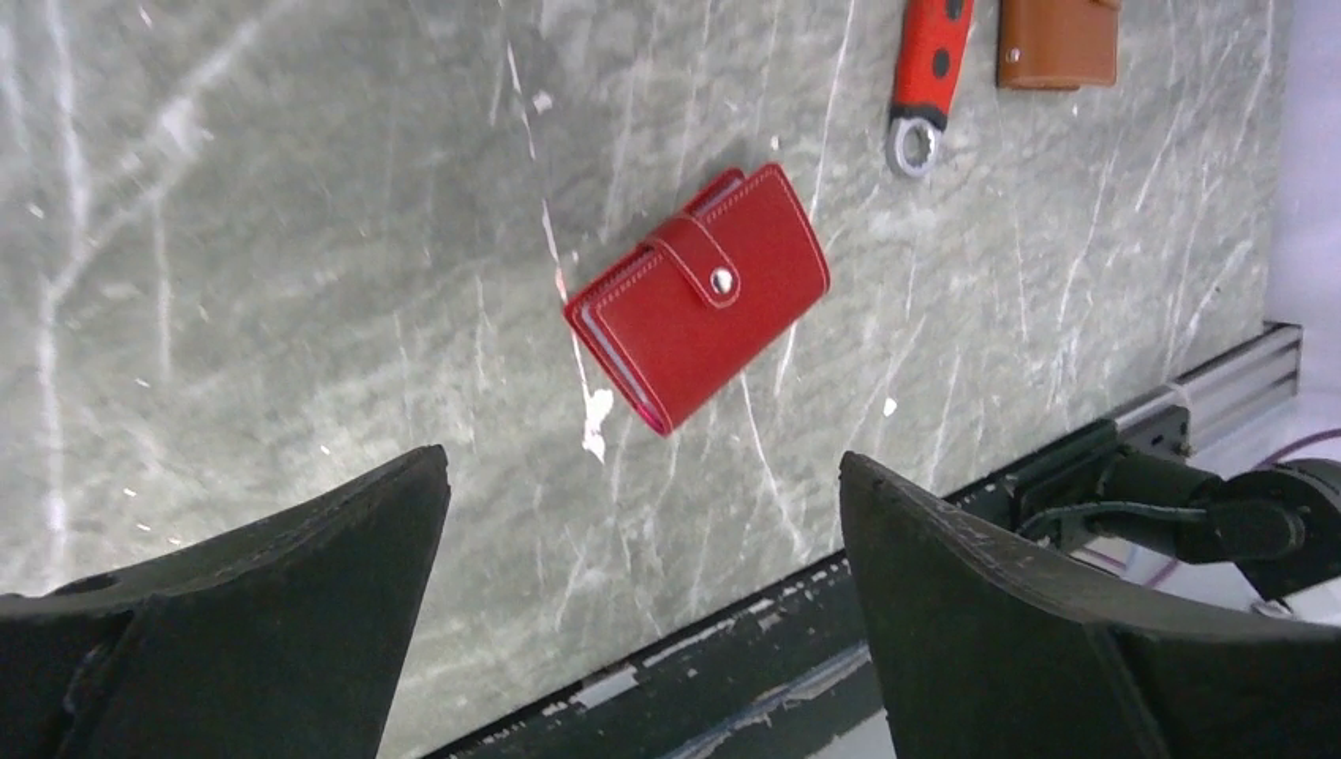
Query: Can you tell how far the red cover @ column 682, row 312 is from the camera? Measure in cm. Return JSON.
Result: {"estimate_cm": 27.5}
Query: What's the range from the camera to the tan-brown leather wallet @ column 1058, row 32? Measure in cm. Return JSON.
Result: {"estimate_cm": 36.0}
